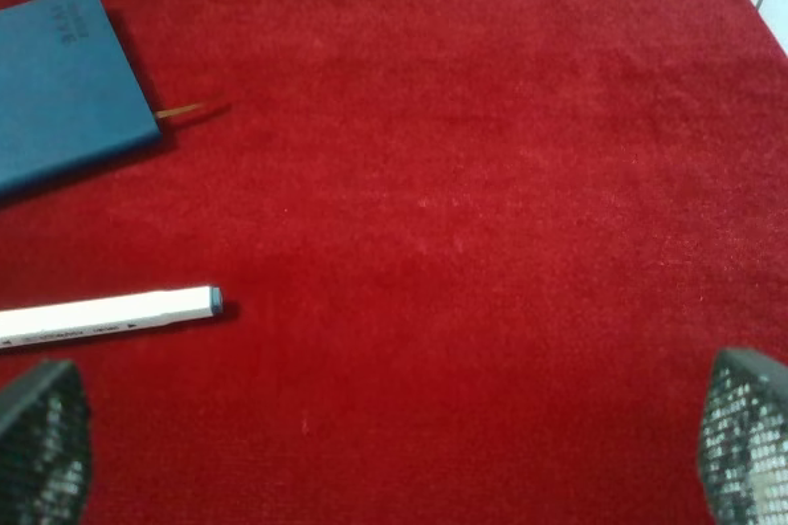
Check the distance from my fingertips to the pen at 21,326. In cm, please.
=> approximately 33.2 cm
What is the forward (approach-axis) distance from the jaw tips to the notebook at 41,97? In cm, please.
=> approximately 39.6 cm
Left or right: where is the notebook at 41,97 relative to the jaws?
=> left
